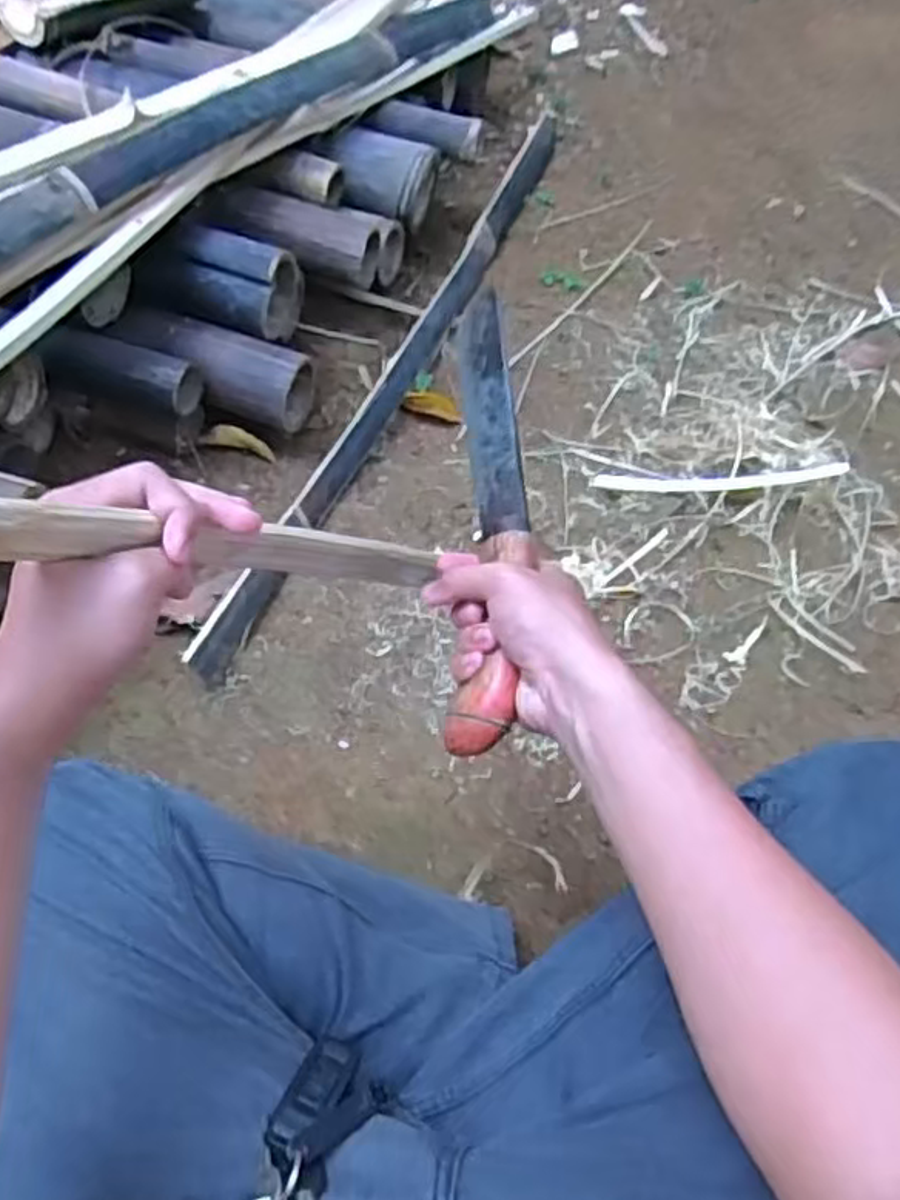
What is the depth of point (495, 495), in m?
0.591
